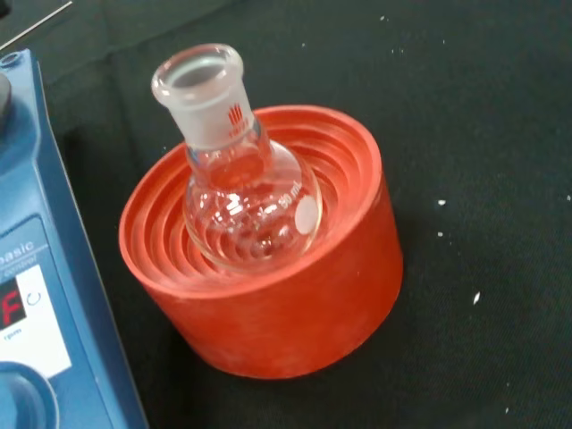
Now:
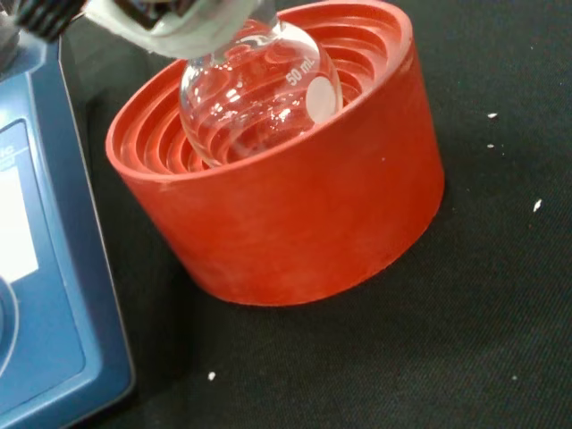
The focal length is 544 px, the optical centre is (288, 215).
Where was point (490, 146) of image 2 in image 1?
[440, 234]
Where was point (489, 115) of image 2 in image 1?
[439, 202]
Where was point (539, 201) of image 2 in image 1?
[478, 294]
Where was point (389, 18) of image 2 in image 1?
[361, 139]
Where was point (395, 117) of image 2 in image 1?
[368, 240]
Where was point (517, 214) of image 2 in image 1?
[461, 304]
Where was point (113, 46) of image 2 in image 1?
[82, 69]
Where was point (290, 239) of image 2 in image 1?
[283, 336]
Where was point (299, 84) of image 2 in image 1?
[290, 207]
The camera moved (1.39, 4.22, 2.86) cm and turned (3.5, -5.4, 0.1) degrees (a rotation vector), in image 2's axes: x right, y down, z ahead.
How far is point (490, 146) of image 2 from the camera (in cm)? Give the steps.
Match in image 1: (440, 234)
Lens distortion: small
Corrected for the turn = (440, 234) rotated by (-3.5, 5.4, -0.1) degrees = (498, 268)
Shift in y = 268 − 146 = 122 px
Pixels from centre = 268 − 215 = 53 px
Depth = (focal length × move down − pixels from centre × move ahead) / shift = (544 × 4.22 − 53 × 2.86) / 122 = (2295.68 − 151.58) / 122 = 2144.1 / 122 = 17.6 cm
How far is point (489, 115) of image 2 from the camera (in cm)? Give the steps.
Match in image 1: (439, 202)
Lens distortion: small
Corrected for the turn = (439, 202) rotated by (-3.5, 5.4, -0.1) degrees = (496, 235)
Shift in y = 235 − 115 = 120 px
Pixels from centre = 235 − 215 = 20 px
Depth = (focal length × move down − pixels from centre × move ahead) / shift = (544 × 4.22 − 20 × 2.86) / 120 = (2295.68 − 57.2) / 120 = 2238.48 / 120 = 18.7 cm
